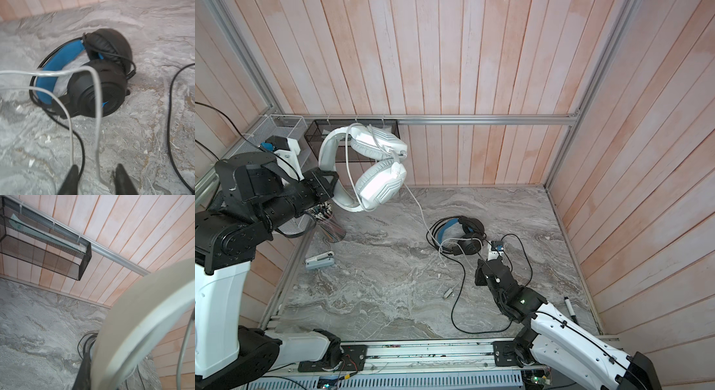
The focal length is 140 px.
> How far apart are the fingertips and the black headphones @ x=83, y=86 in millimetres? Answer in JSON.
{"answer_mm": 123}
